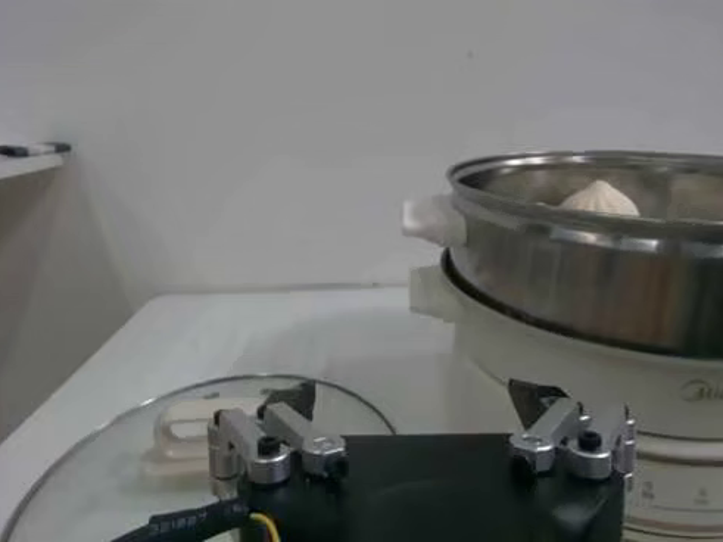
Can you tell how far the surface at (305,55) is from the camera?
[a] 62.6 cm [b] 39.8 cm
[a]
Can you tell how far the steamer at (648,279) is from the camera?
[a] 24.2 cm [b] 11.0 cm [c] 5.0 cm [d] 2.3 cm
[a]
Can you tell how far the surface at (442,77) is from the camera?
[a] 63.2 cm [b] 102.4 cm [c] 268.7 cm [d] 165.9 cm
[a]
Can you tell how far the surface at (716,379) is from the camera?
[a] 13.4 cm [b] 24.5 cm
[b]
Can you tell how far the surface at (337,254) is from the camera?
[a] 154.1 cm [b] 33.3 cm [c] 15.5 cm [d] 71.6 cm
[d]
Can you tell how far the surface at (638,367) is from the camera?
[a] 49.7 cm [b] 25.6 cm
[b]
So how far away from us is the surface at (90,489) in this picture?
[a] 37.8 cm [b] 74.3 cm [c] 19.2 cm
[a]
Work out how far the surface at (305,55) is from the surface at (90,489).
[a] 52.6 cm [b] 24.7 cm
[a]
